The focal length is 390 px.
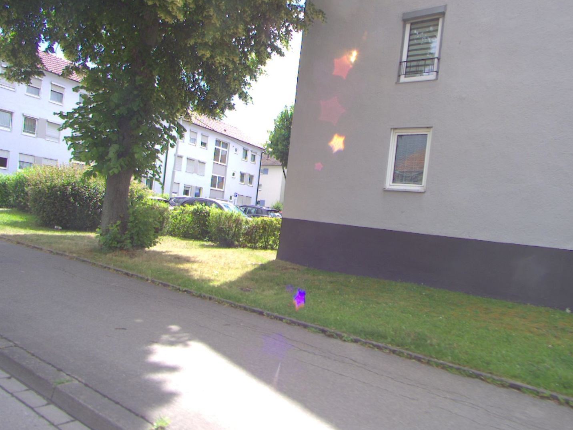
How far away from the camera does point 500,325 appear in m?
5.62

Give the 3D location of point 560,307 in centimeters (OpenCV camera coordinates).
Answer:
(508, 165, 706)

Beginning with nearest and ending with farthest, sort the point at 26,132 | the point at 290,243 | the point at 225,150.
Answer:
the point at 290,243
the point at 26,132
the point at 225,150

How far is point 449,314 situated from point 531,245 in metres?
2.67

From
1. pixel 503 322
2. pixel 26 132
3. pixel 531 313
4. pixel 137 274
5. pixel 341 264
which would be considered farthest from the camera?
pixel 26 132

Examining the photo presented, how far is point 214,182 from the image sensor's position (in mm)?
42346

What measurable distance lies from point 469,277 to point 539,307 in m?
1.39

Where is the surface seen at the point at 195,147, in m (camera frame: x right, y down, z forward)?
(-9.09, -6.44, 40.13)

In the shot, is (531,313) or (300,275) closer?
(531,313)

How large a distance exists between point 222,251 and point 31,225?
23.5 feet

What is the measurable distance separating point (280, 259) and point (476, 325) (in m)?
5.97

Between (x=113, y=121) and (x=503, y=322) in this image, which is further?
(x=113, y=121)

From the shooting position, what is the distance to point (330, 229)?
10.0m

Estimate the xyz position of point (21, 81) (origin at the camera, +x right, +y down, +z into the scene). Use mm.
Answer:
(-6556, -3171, 10209)

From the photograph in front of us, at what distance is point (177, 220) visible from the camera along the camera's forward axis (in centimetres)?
1575

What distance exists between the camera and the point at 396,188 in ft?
30.1

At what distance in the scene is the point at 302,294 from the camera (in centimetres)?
713

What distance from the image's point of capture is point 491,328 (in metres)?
5.45

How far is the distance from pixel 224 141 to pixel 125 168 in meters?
34.9

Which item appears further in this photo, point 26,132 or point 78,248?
point 26,132

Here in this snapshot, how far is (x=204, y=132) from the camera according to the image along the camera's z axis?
4102 cm

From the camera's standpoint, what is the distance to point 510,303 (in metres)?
7.15

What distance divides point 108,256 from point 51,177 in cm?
739
